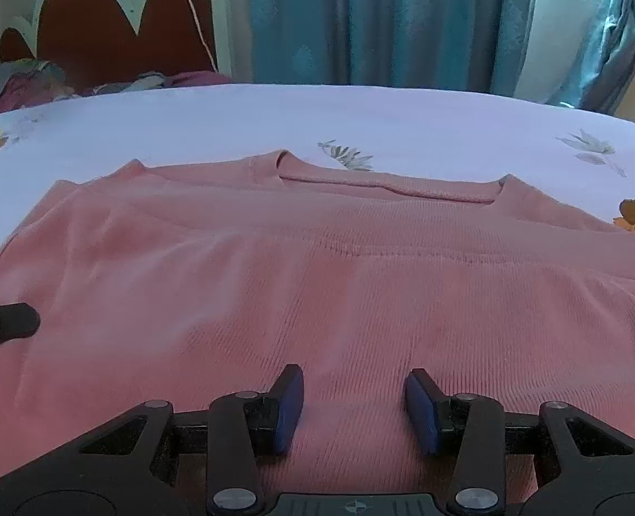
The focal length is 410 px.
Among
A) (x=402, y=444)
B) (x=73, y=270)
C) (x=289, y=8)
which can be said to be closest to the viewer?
(x=402, y=444)

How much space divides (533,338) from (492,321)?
0.059ft

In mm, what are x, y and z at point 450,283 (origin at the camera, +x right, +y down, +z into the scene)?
(55, 10, 165)

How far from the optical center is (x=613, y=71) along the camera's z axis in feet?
2.839

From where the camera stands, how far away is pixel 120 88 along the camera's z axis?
1.265 m

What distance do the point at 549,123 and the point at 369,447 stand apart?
0.369 meters

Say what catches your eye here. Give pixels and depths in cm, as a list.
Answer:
- red heart-shaped headboard (134, 26): 126.3 cm
- floral bedsheet (411, 119): 36.2 cm
- pink ribbed sweater (356, 285): 16.7 cm

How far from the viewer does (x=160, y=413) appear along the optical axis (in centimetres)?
8.3

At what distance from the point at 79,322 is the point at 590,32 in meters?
1.389

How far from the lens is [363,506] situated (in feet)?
0.181

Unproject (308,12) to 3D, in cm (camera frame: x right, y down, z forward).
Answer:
(-4.2, -73.5, 108.1)

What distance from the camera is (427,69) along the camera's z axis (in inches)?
43.87

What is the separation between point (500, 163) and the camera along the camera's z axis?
0.975ft

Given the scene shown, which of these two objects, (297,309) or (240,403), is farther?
(297,309)

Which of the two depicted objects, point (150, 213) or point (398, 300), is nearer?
point (398, 300)

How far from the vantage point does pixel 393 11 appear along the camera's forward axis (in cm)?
103.9

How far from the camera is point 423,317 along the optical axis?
154 mm

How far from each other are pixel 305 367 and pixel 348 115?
0.294m
